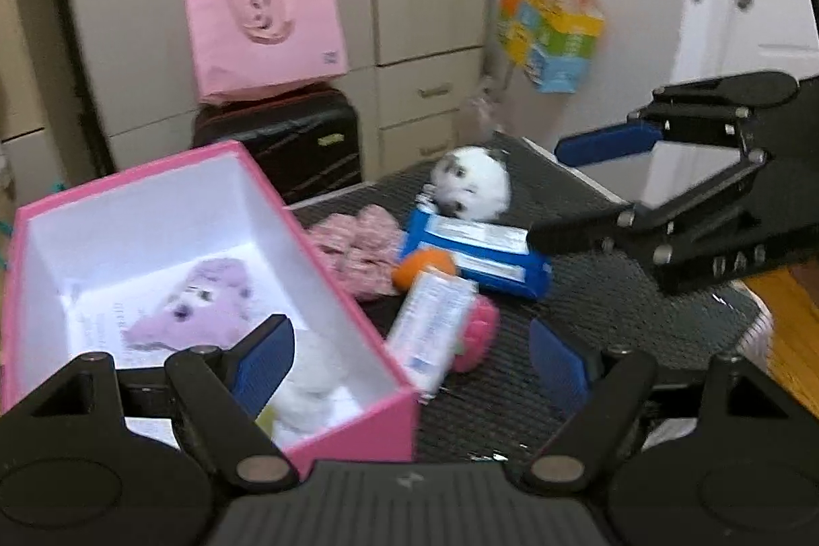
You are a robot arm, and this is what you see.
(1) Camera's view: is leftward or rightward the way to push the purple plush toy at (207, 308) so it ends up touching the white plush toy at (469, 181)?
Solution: rightward
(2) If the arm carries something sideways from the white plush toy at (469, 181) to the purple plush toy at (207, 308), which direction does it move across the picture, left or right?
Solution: left
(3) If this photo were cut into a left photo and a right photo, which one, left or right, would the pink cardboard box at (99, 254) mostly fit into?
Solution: left
